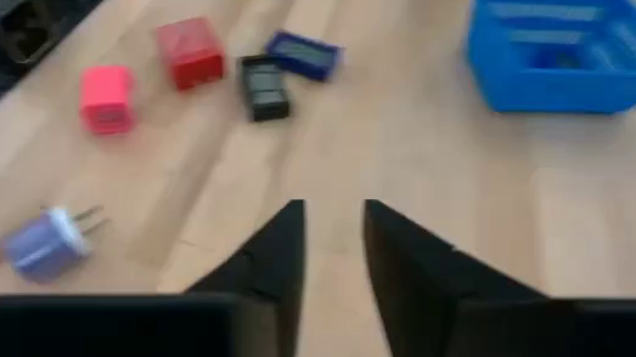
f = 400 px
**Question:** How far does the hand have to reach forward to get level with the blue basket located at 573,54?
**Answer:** about 30.4 cm

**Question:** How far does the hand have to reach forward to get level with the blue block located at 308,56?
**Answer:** about 25.5 cm

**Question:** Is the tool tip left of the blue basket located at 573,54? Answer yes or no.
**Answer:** yes

